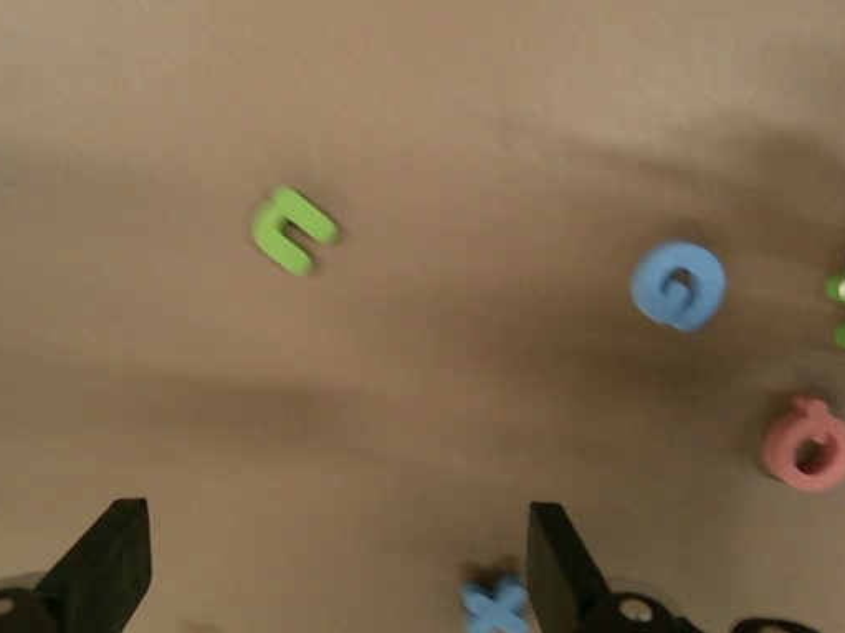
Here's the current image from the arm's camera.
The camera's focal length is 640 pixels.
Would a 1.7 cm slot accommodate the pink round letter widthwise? no
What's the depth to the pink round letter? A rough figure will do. 25 cm
